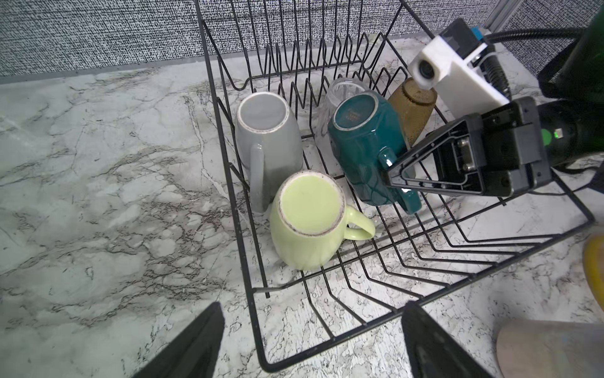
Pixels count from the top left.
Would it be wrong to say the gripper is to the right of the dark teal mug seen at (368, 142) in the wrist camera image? yes
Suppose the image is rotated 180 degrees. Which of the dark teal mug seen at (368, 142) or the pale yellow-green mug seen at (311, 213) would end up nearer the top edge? the pale yellow-green mug
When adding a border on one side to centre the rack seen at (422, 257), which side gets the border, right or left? right
